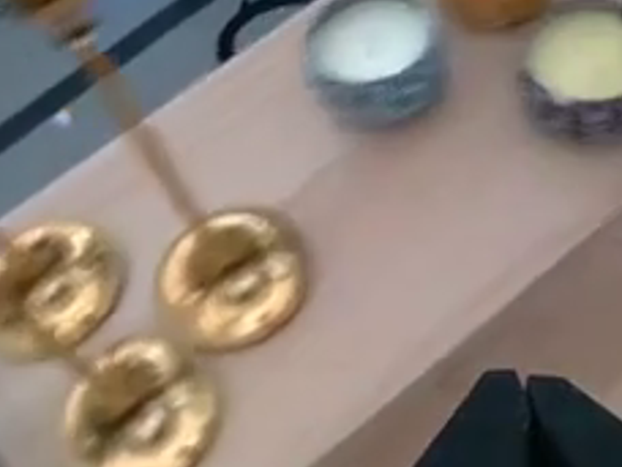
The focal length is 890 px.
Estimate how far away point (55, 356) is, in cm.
36.4
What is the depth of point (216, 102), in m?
0.428
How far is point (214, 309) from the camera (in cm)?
36.0
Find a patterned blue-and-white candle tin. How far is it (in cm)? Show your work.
Location: (375, 55)
Edges: (305, 69), (440, 47)
Apparent size = √((440 - 305)² + (69 - 47)²) = 137 px
Real size ≈ 6.0 cm
Depth = focal length · real size / apparent size = 890 · 6.0 / 137 = 39.0 cm
